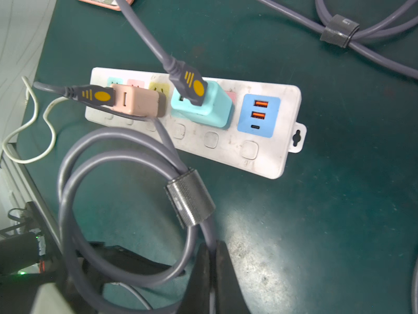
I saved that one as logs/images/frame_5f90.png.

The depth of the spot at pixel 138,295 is 259 mm.
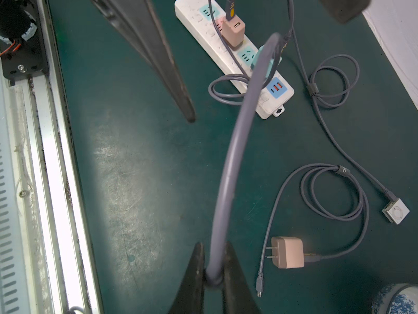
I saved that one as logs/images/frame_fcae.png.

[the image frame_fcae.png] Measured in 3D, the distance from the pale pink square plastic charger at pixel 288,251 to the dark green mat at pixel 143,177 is 272 mm.
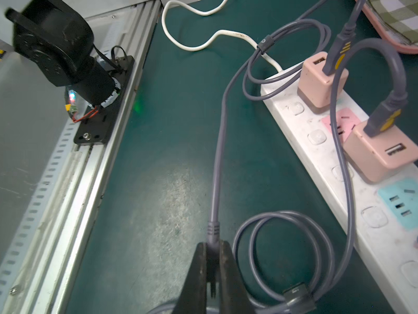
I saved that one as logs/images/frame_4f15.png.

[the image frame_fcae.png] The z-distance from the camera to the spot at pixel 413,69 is 419 mm.
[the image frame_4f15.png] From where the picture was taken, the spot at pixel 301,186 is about 208 mm away.
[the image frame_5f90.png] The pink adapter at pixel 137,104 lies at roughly 179 mm from the camera.
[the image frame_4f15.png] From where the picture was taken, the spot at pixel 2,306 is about 240 mm away.
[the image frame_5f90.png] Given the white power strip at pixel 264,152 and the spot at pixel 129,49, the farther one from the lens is the spot at pixel 129,49.
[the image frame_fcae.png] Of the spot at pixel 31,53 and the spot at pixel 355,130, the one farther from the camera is the spot at pixel 355,130.
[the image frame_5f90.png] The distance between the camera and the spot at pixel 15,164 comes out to 462 mm.
